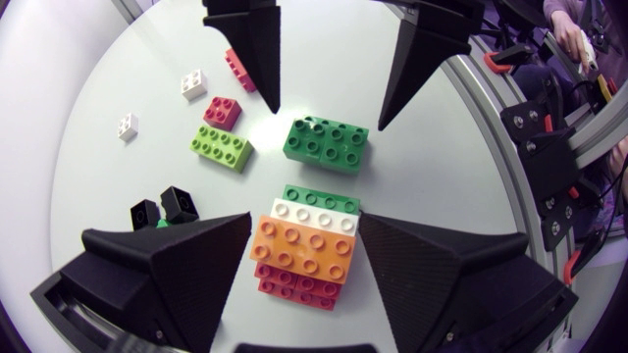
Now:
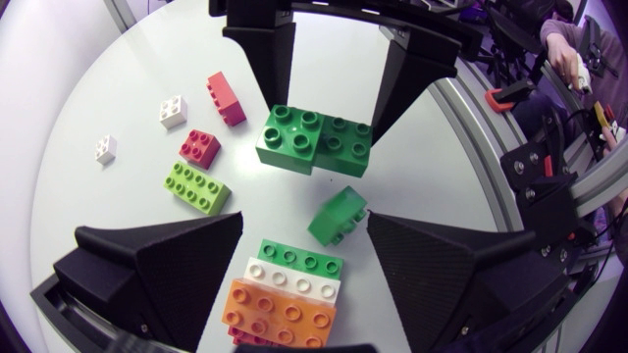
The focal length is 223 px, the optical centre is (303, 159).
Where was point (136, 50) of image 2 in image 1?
[148, 36]
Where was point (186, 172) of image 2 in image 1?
[212, 133]
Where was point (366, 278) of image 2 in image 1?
hidden
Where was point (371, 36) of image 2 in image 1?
[376, 9]
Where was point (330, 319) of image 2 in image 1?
[351, 246]
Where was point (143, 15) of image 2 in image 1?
[149, 5]
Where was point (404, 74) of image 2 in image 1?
moved
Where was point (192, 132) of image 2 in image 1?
[215, 99]
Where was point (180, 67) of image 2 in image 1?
[195, 46]
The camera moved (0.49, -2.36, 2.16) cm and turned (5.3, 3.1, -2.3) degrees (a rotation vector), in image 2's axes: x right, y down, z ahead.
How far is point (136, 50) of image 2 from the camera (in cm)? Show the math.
In image 1: (148, 36)
Lens distortion: too large to triangulate
Depth by eye: about 37.9 cm
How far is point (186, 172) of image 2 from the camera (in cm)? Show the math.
In image 1: (212, 133)
Lens distortion: too large to triangulate
Depth by eye: about 19.1 cm
